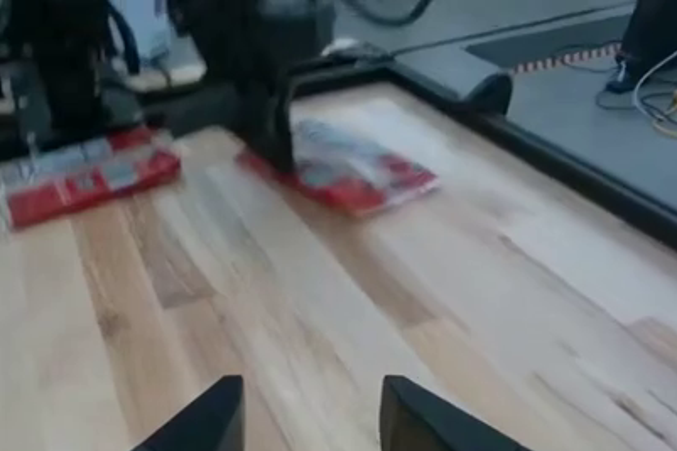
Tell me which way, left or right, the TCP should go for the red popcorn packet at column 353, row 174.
Right
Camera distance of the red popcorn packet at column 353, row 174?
0.500 m
